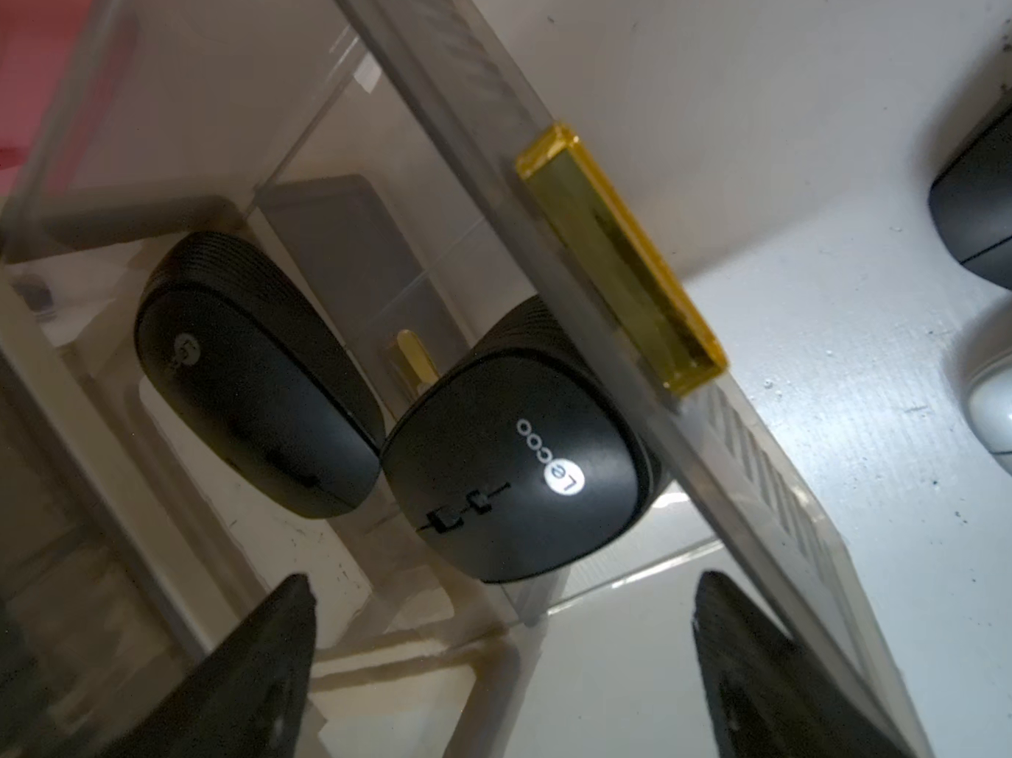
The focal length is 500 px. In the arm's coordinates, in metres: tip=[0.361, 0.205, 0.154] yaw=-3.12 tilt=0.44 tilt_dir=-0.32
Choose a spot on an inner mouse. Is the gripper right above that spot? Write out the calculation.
Inner mouse: pixel (255, 380)
Spot straight below the gripper: (557, 492)
Error right in the picture: about -0.091 m
Error up in the picture: about 0.018 m
Picture right, in the arm's axes = (cos(yaw), sin(yaw)) = (cos(-3.12), sin(-3.12)) = (-1.000, -0.022)
Picture up, in the arm's axes = (-sin(yaw), cos(yaw)) = (0.022, -1.000)
Move = error right * picture right + error up * picture up = -0.091 * (-1.000, -0.022) + 0.018 * (0.022, -1.000) = (0.091, -0.016) m
Target = tip + move = (0.361, 0.205) + (0.091, -0.016) = (0.452, 0.189) m
Distance to move = sqrt(0.091^2 + (-0.016)^2) = 0.092 m
Lined up (within 0.02 m)? 0.092 >= 0.02, so no
